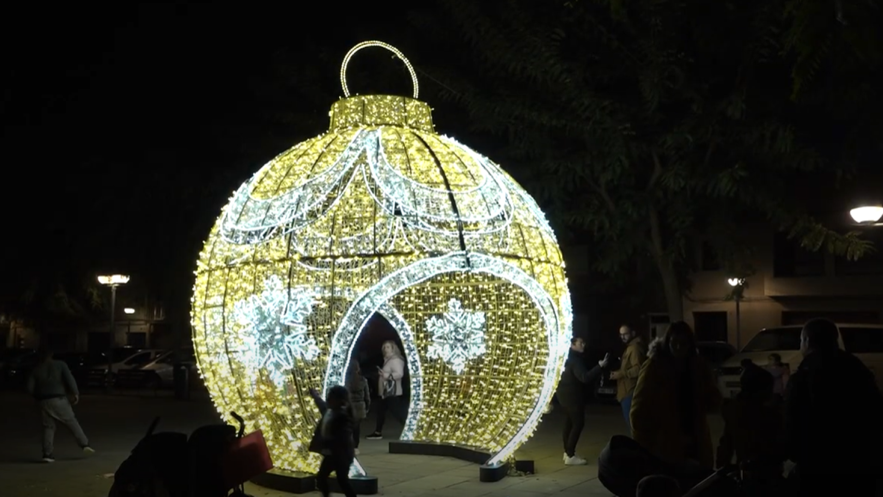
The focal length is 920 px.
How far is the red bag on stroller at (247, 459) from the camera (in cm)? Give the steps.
Endpoints: (222, 469), (268, 448)
Actual size: about 26.5 cm
Apparent size = sqrt((268 - 222)^2 + (469 - 448)^2) = 51 px
Distance from the camera = focal length * actual size / apparent size = 920 * 26.5 / 51 = 478.0 cm
